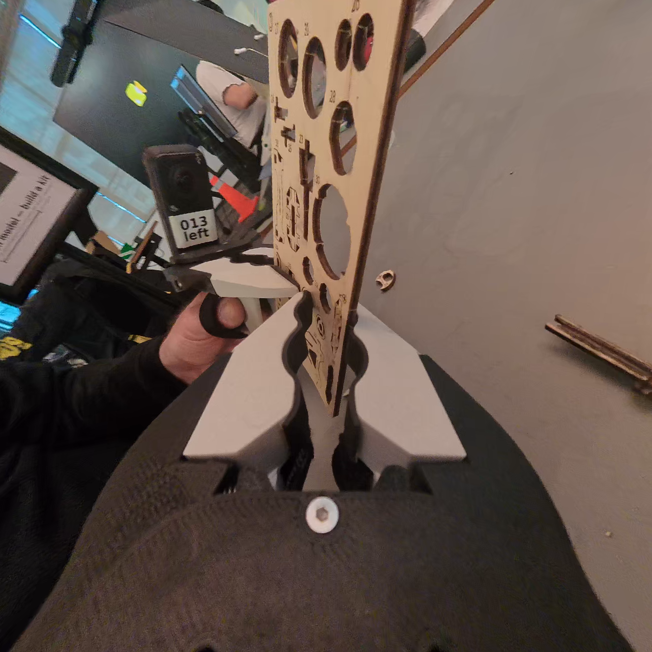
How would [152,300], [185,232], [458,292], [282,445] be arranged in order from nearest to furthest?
[282,445] → [458,292] → [185,232] → [152,300]

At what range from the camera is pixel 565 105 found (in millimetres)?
186

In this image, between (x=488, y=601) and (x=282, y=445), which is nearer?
(x=488, y=601)

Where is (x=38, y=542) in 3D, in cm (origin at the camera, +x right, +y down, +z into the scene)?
(-23.8, 17.9, 22.7)

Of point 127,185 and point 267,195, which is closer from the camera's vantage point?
point 267,195

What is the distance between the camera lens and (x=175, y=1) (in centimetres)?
65.1

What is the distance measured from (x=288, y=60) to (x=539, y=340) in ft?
0.576

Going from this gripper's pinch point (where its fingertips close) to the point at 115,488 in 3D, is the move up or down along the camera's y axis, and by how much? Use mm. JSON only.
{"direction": "down", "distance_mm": 49}

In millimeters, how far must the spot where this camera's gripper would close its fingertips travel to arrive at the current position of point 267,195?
504

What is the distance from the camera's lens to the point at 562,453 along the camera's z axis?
0.112 m

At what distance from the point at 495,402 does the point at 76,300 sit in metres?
1.419

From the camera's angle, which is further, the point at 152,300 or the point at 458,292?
the point at 152,300

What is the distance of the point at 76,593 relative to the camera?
43 mm

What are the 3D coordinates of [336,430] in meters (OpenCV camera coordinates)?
(0.007, 0.074, 0.194)

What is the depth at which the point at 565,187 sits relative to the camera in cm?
16.1

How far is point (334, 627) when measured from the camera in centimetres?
3.8

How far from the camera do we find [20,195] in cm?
44.9

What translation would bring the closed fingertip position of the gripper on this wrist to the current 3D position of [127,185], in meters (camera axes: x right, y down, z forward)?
(-3.105, -2.186, 4.125)

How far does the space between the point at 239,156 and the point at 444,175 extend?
1.863m

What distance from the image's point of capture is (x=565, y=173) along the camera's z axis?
0.165 m

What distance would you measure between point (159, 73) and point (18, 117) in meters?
2.683

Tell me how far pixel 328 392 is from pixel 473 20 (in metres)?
0.467

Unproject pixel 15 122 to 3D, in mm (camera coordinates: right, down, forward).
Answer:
(-4095, -2686, 3603)

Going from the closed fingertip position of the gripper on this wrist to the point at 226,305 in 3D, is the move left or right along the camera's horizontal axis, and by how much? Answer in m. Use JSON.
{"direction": "left", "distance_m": 0.072}

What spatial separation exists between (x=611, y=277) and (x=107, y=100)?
13.314ft

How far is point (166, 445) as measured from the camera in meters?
0.065

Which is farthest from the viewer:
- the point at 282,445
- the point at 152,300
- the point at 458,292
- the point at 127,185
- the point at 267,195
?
the point at 127,185
